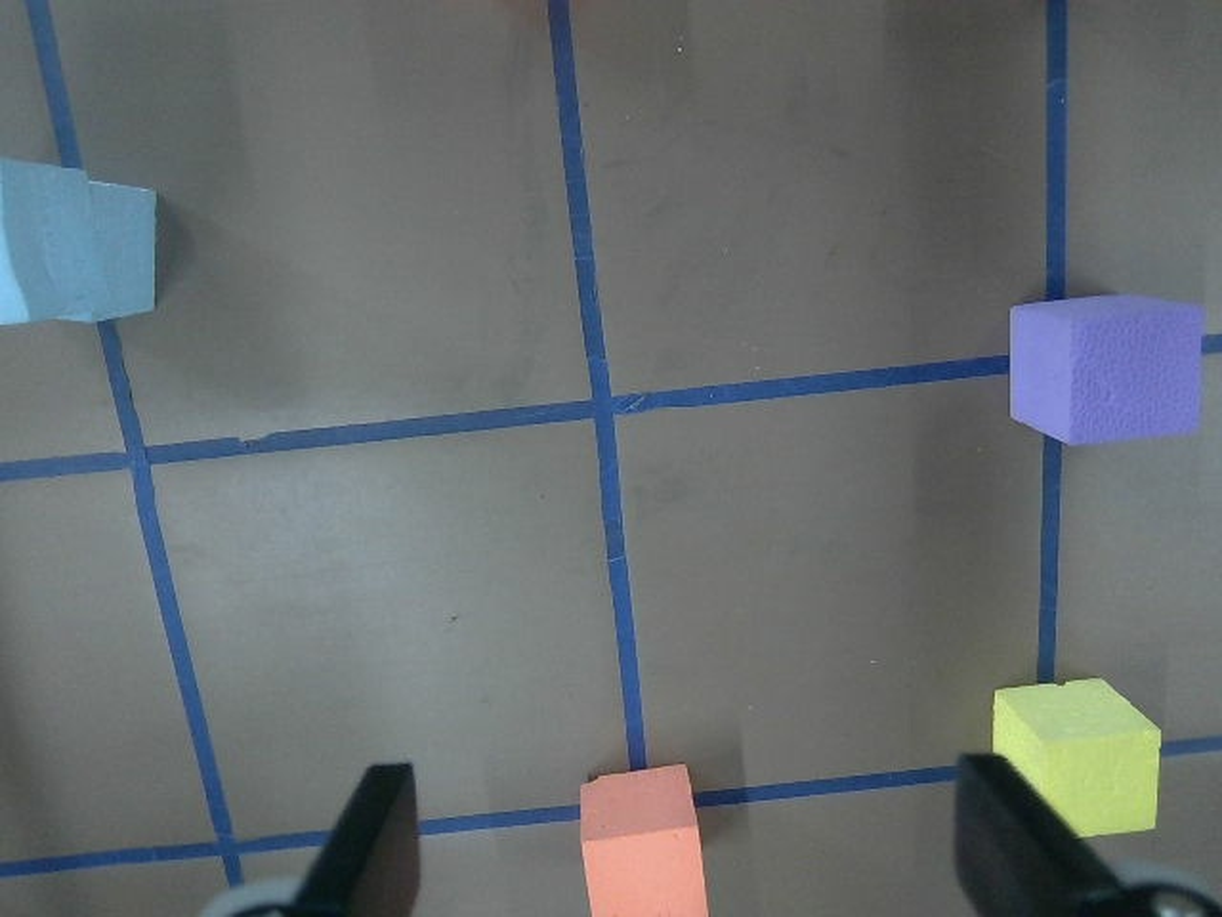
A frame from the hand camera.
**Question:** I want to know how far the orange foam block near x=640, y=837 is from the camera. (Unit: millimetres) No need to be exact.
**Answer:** 456

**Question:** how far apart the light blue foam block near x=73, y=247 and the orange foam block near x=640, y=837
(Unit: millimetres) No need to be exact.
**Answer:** 385

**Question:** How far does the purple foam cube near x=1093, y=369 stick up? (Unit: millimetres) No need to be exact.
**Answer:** 63

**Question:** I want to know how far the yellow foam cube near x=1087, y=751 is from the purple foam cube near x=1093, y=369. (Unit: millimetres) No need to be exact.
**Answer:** 201

